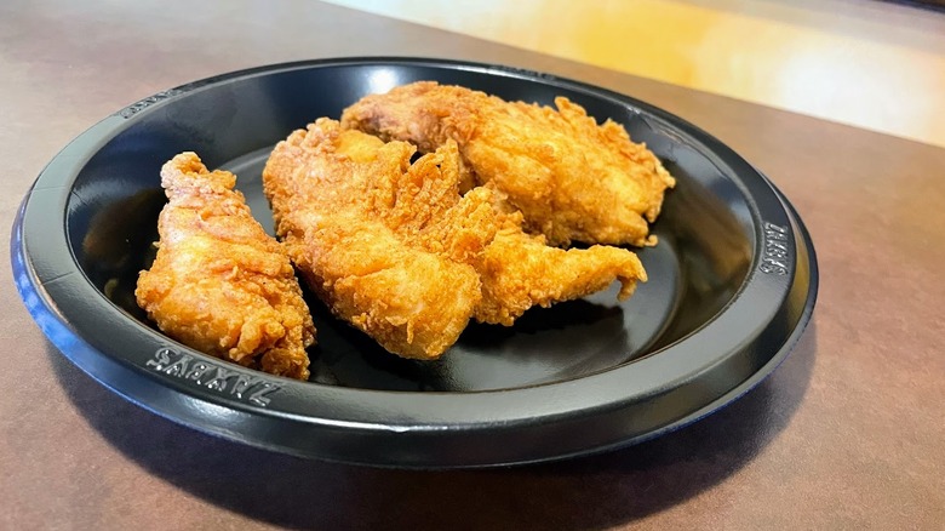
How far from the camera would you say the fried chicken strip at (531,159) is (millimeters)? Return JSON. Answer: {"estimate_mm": 345}
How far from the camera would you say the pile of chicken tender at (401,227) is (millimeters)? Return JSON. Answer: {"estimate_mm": 304}
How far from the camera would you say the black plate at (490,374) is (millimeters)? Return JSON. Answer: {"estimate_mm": 296}
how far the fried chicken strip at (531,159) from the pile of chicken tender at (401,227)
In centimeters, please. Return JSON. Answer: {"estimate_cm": 6.3}
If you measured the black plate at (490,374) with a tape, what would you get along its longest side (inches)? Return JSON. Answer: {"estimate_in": 8.9}
